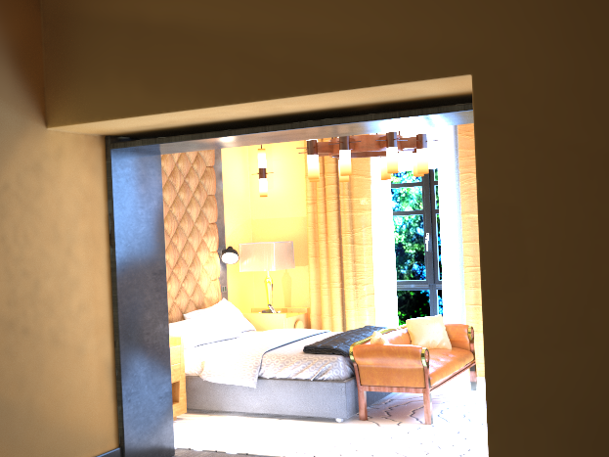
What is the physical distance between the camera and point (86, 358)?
5.24 m

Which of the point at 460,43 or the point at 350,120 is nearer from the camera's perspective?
the point at 460,43

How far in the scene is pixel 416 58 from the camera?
4091mm

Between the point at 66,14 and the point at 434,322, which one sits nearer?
the point at 66,14

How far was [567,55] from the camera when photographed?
12.5ft

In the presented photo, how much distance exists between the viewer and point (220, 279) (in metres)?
9.08

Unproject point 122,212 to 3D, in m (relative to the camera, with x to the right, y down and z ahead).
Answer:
(-1.18, -0.10, 5.58)

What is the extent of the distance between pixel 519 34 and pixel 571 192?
2.40 ft

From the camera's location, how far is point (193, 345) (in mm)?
7582

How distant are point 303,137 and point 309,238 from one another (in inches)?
158

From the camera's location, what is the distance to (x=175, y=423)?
701cm

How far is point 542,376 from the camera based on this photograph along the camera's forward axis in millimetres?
3877

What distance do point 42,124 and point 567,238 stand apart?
2.97m

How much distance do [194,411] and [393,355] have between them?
1.90 metres

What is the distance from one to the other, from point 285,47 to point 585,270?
5.85ft

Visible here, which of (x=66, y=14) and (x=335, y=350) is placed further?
(x=335, y=350)

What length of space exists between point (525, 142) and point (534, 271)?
57cm

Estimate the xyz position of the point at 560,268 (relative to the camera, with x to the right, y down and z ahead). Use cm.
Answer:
(111, 17, 384)

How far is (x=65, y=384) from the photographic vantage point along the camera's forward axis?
16.6ft

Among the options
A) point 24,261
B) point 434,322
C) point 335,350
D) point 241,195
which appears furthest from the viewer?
point 241,195

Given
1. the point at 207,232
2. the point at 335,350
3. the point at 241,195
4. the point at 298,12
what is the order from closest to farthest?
the point at 298,12, the point at 335,350, the point at 207,232, the point at 241,195

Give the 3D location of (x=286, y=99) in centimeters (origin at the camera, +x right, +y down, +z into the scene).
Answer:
(-9, -65, 441)

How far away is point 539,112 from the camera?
3.87 meters
